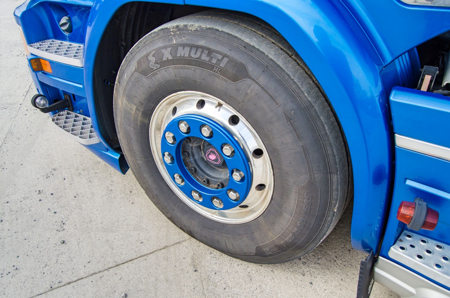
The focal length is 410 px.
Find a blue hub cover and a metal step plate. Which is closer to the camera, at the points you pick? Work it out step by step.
Blue hub cover: pixel (206, 162), depth ≈ 165.1 cm
Metal step plate: pixel (58, 51), depth ≈ 194.0 cm
Compare the depths: 165.1 < 194.0
Closer: blue hub cover
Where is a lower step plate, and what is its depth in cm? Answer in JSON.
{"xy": [76, 126], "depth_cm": 205.8}
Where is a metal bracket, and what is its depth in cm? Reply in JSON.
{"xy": [59, 105], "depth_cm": 212.4}
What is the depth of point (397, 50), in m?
1.129
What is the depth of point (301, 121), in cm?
126.6
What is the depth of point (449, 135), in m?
1.089
